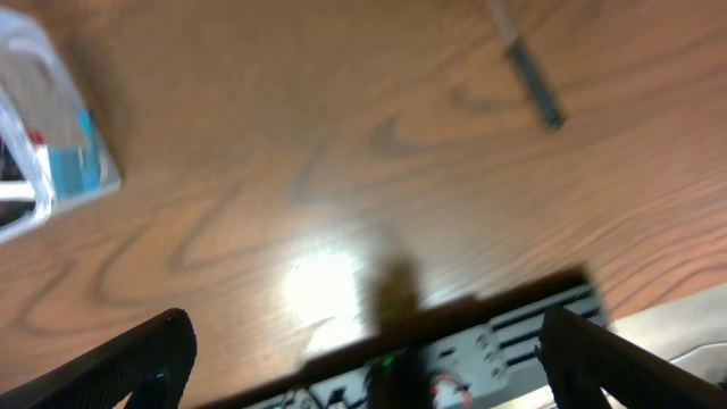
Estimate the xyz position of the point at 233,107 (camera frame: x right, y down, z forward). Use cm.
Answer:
(-11.4, -8.6, 33.1)

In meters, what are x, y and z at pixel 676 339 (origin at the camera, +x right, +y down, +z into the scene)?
(0.305, 0.131, 0.352)

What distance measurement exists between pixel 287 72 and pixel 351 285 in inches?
8.10

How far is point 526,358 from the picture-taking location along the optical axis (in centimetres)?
32.8

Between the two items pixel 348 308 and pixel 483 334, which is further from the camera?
pixel 348 308

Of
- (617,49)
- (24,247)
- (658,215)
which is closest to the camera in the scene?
(617,49)

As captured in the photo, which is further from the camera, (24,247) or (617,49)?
(24,247)

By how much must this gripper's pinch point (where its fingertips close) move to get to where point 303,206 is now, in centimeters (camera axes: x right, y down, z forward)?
(-5.2, -3.2, 25.1)

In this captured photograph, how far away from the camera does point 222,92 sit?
329mm

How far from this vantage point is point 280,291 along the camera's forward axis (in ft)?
1.196

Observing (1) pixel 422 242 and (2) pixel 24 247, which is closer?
(1) pixel 422 242

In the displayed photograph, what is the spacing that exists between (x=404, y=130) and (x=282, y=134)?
110 millimetres

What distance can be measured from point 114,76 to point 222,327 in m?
0.260

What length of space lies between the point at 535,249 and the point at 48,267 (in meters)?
0.483

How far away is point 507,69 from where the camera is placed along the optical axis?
0.311 meters

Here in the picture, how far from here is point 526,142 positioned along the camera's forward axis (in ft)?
1.059

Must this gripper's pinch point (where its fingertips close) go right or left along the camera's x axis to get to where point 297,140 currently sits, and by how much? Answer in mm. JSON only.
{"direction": "left", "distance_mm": 57}

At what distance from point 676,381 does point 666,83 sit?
34.8 centimetres

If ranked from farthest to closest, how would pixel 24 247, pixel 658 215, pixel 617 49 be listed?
1. pixel 24 247
2. pixel 658 215
3. pixel 617 49

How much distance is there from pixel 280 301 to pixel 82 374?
316 mm

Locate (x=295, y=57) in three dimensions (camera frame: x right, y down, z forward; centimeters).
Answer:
(-5.6, -12.6, 31.9)

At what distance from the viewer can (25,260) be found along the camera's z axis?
0.373m

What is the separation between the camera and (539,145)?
1.058ft

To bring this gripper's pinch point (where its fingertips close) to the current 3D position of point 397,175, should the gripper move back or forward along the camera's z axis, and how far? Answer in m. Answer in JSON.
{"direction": "forward", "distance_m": 0.240}

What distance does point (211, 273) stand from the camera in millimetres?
365

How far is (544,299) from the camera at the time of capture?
334 mm

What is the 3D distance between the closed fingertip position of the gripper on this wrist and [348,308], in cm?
27.8
